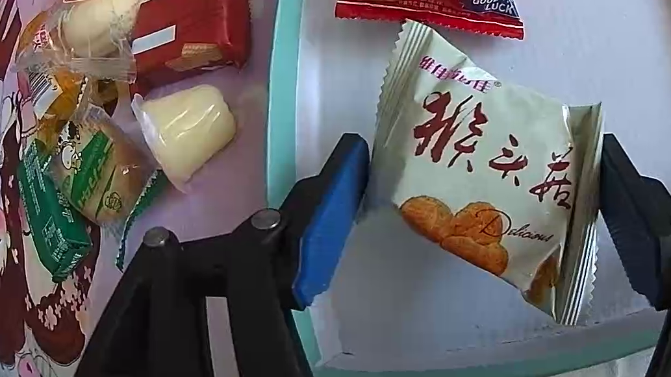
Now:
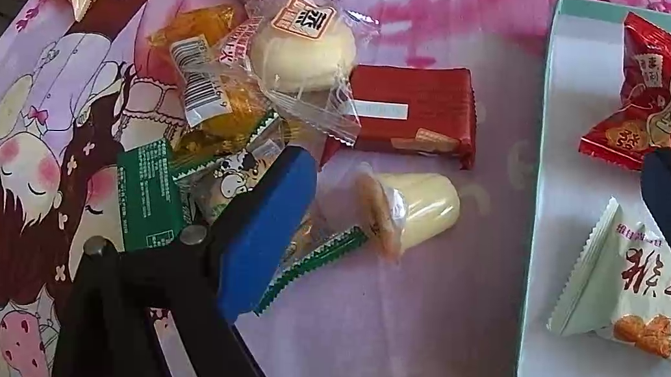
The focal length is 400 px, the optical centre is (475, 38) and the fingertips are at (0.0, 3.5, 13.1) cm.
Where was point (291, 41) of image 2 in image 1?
[76, 8]
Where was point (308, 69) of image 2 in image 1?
[90, 26]
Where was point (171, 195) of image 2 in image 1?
[45, 185]
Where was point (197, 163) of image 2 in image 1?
[52, 149]
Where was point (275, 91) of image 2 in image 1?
[73, 58]
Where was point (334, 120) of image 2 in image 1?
[120, 64]
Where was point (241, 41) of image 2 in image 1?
[44, 26]
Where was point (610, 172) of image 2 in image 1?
[380, 30]
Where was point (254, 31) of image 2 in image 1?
[54, 12]
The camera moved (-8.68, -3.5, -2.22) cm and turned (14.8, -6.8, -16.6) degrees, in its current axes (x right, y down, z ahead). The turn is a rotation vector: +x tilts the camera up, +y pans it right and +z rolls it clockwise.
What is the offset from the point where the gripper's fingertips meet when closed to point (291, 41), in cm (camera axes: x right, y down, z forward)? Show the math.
Same point in image 1: (76, 8)
Lens distortion: too large to triangulate
Depth by eye: about 17.0 cm
Right of the camera: about -8.4 cm
Down from the camera: about 0.1 cm
From the fingertips = (right, down, depth) - fingertips = (-8.4, 0.1, 17.0) - (0.0, 3.5, 13.1) = (-8.4, -3.4, 3.9) cm
Between the fingers? no
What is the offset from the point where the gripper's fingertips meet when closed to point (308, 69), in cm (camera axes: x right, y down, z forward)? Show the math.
Same point in image 1: (90, 26)
Lens distortion: too large to triangulate
Depth by eye: about 16.9 cm
Right of the camera: about -7.6 cm
Down from the camera: about 1.4 cm
From the fingertips = (right, down, depth) - fingertips = (-7.6, 1.4, 16.9) - (0.0, 3.5, 13.1) = (-7.6, -2.1, 3.8) cm
Between the fingers? no
